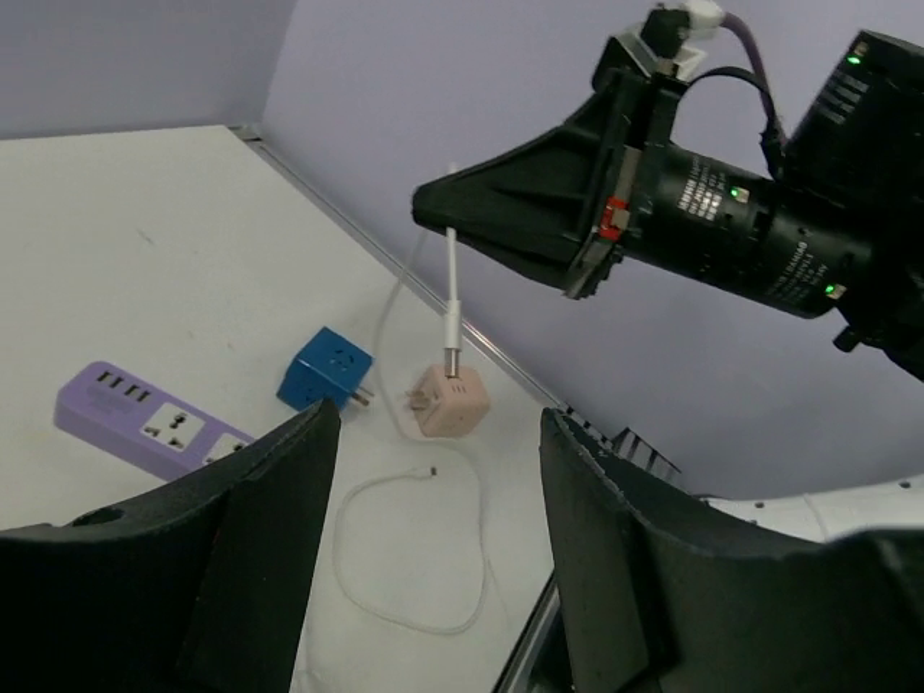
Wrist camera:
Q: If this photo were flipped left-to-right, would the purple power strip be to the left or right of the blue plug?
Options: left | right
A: right
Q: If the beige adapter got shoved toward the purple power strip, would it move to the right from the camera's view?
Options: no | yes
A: no
